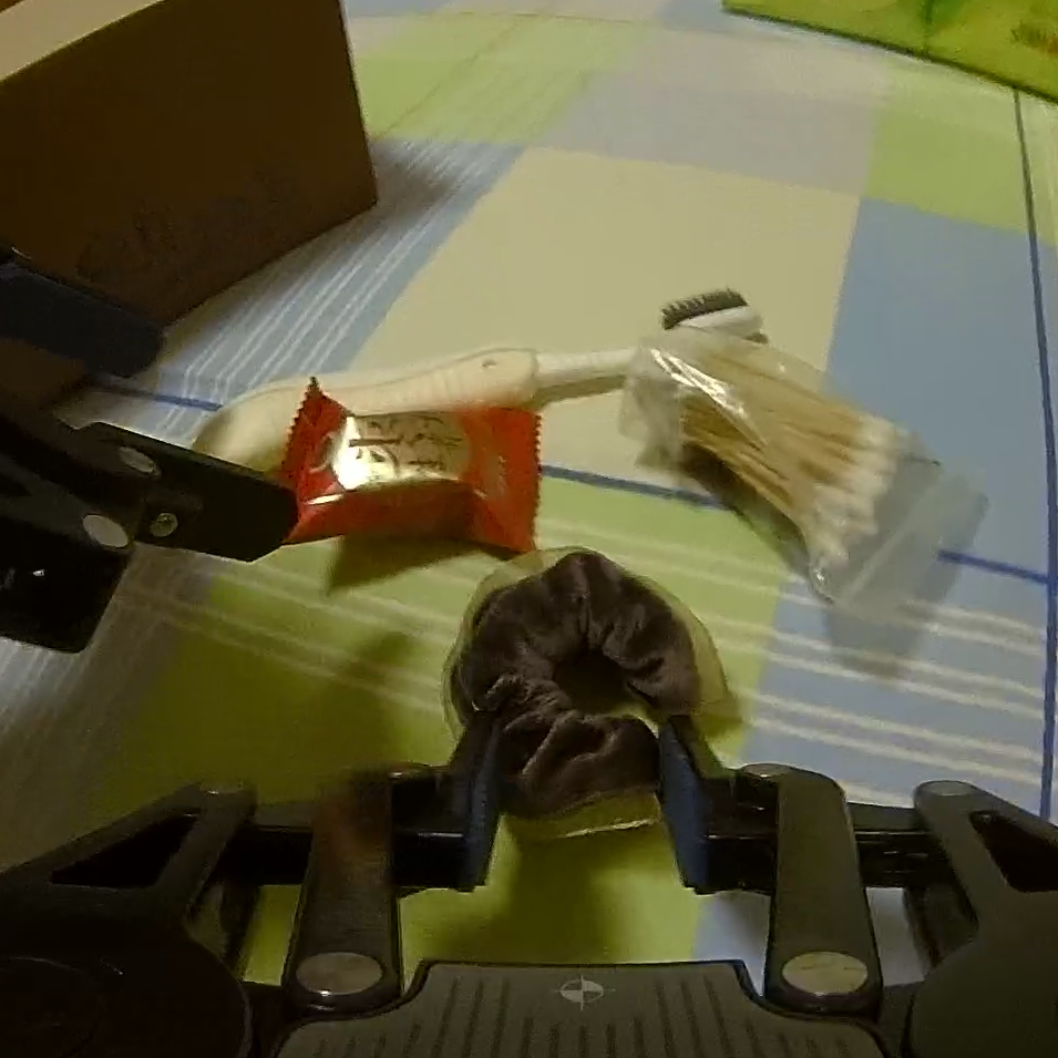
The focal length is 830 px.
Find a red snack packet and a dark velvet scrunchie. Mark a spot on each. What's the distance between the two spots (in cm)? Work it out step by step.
Red snack packet: at (425, 472), depth: about 19.9 cm
Dark velvet scrunchie: at (567, 757), depth: about 12.2 cm
Difference in the image plane: about 5.9 cm
Depth difference = 19.9 - 12.2 = 7.7 cm
Total distance = sqrt(difference in the image plane^2 + depth difference^2) = sqrt(5.9^2 + 7.7^2) = 9.7 cm
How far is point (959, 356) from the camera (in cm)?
24.8
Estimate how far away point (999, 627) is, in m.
0.193
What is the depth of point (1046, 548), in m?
0.205
